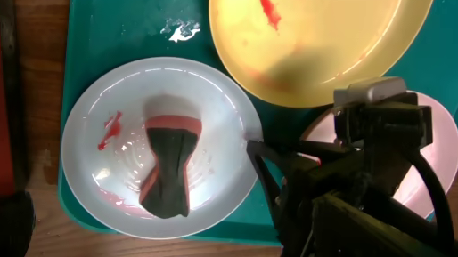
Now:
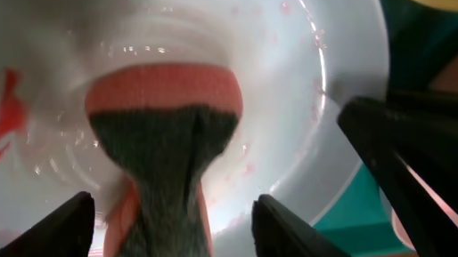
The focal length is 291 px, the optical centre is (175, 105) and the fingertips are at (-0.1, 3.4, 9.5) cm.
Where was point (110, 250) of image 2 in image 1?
[143, 194]
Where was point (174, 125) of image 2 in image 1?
[174, 136]
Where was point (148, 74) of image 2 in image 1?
[169, 119]
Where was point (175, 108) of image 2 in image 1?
[175, 129]
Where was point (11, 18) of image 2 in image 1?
[125, 94]
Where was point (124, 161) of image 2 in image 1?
[157, 145]
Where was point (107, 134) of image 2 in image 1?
[153, 135]
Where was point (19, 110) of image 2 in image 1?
[118, 127]
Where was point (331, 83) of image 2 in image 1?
[245, 133]
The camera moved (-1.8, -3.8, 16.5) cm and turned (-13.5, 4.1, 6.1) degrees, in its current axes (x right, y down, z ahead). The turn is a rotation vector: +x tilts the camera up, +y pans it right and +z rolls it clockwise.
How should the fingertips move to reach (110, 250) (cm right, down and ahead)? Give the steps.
Same point in image 1: (143, 194)
Lens distortion: small
Corrected for the turn = (143, 194) rotated by (13.5, -4.1, -6.1) degrees = (129, 127)
Shift in y = 127 - 250 = -123 px
Pixels from centre = 127 - 105 = 22 px
Depth = (focal length * move down - pixels from centre * move ahead) / shift = (291 * (-3.8) - 22 * 16.5) / (-123) = (-1105.8 - 363) / (-123) = -1468.8 / (-123) = 11.9 cm
Right of the camera = (x - centre x) * depth / focal length = (110 - 175) * 11.9 / 291 = -2.7 cm
Down from the camera = (y - centre y) * depth / focal length = (250 - 105) * 11.9 / 291 = 5.9 cm
From the fingertips = (right, down, depth) - fingertips = (-2.7, 5.9, 11.9) - (-0.1, 3.4, 9.5) = (-2.6, 2.5, 2.4) cm
If I closed now, would that point be between the fingertips? no
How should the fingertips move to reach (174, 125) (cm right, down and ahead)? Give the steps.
Same point in image 1: (174, 136)
Lens distortion: small
Corrected for the turn = (174, 136) rotated by (13.5, -4.1, -6.1) degrees = (153, 68)
Shift in y = 68 - 125 = -57 px
Pixels from centre = 68 - 105 = -37 px
Depth = (focal length * move down - pixels from centre * move ahead) / shift = (291 * (-3.8) - (-37) * 16.5) / (-57) = (-1105.8 - (-610.5)) / (-57) = -495.3 / (-57) = 8.7 cm
Right of the camera = (x - centre x) * depth / focal length = (174 - 175) * 8.7 / 291 = 0.0 cm
Down from the camera = (y - centre y) * depth / focal length = (125 - 105) * 8.7 / 291 = 0.6 cm
From the fingertips = (right, down, depth) - fingertips = (0.0, 0.6, 8.7) - (-0.1, 3.4, 9.5) = (0.1, -2.8, -0.8) cm
If I closed now, would that point be between the fingertips? no
